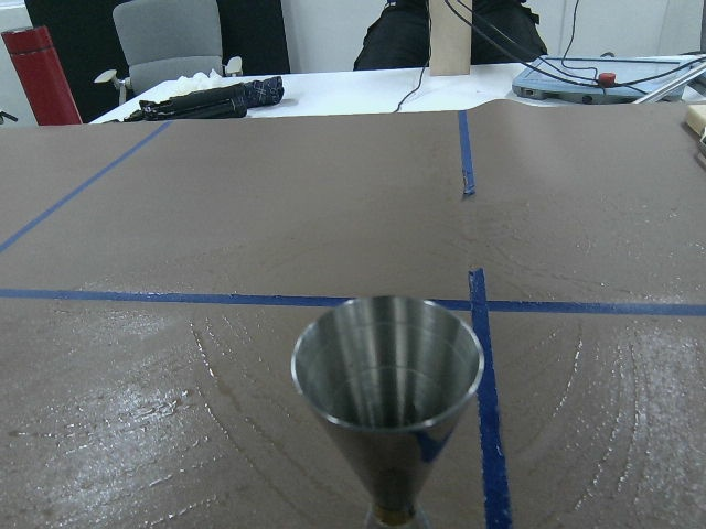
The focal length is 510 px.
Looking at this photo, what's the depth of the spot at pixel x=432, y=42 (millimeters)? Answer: 1166
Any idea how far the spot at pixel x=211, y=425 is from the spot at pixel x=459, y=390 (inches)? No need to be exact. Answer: 7
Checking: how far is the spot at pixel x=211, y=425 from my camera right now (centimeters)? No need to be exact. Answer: 26
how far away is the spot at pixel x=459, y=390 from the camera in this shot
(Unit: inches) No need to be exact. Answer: 5
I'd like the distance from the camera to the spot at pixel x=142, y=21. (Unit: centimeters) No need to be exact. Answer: 218
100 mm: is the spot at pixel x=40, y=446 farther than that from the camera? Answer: Yes.
